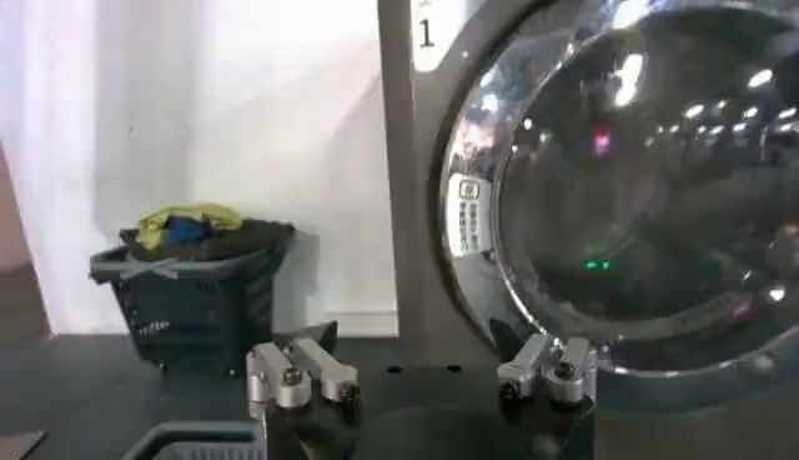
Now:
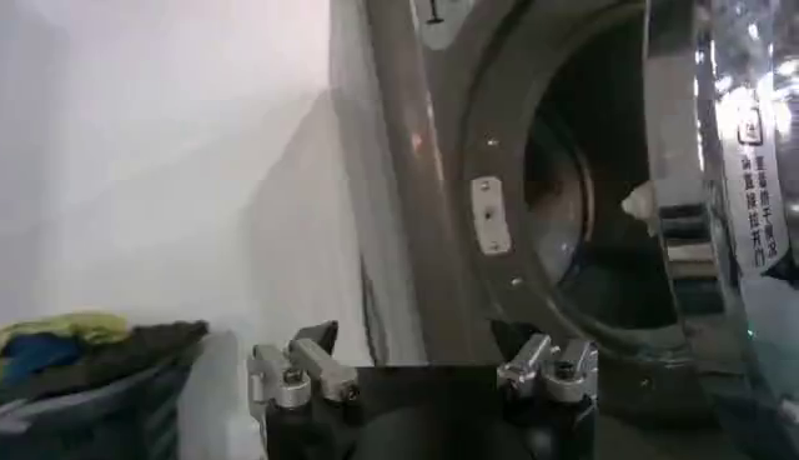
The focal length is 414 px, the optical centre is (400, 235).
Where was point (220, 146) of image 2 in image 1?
[318, 79]
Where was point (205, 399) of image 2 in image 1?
[293, 279]
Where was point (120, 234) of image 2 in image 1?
[241, 145]
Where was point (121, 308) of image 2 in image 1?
[240, 202]
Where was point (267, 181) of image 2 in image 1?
[354, 114]
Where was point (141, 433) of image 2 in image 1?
[243, 295]
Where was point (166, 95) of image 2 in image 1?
[279, 30]
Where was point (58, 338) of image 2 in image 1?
[194, 221]
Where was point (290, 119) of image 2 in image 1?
[378, 57]
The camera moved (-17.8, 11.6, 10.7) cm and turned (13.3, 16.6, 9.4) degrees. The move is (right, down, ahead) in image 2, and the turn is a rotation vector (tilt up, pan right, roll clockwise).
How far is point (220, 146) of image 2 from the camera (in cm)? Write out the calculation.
Same point in image 1: (318, 79)
Lens distortion: small
Without the rotation = (318, 79) rotated by (-13.3, -16.6, -9.4) degrees = (172, 197)
Shift in y = 197 - 146 = 51 px
Pixels from centre = 197 - 235 = -38 px
Depth = (focal length * move down - pixels from centre * move ahead) / shift = (414 * 11.6 - (-38) * 10.7) / 51 = (4802.4 - (-406.6)) / 51 = 5209 / 51 = 102.1 cm
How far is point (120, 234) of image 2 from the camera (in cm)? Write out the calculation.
Same point in image 1: (241, 145)
Lens distortion: small
Without the rotation = (241, 145) rotated by (-13.3, -16.6, -9.4) degrees = (79, 278)
Shift in y = 278 - 234 = 44 px
Pixels from centre = 278 - 235 = 43 px
Depth = (focal length * move down - pixels from centre * move ahead) / shift = (414 * 11.6 - 43 * 10.7) / 44 = (4802.4 - 460.1) / 44 = 4342.3 / 44 = 98.7 cm
